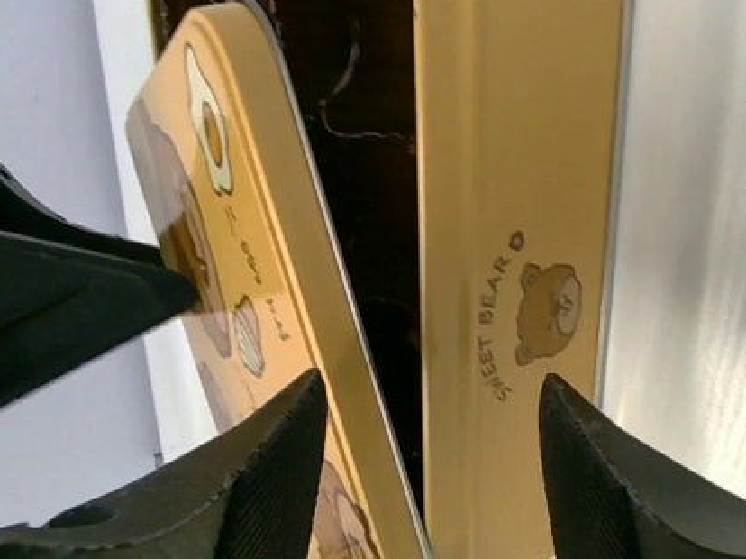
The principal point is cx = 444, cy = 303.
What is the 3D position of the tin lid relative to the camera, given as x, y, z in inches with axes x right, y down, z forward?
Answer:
(-2.0, -1.5, 6.4)
